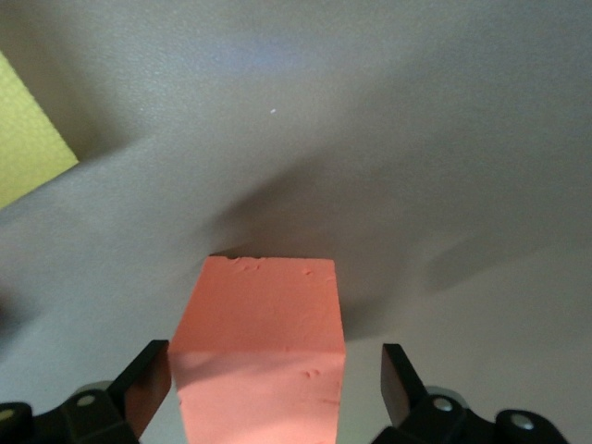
More than 60mm between the camera and the spot at pixel <324, 153>?

yep

please estimate depth for the spot at pixel <99, 170>

153mm

How far away from the viewer does the spot at pixel <103, 276> sit?

179mm

How far away does the spot at pixel <84, 45> sit from the point where this was shot?

130mm

Find the depth of the spot at pixel <523, 42>.

129mm

Camera distance of the spot at pixel <203, 50>?

130mm

Tell me if the spot at pixel <301, 328> is nearer to the camera than 300mm.

yep

How far is the spot at pixel <99, 170> away from the spot at pixel <203, 50>?

69mm

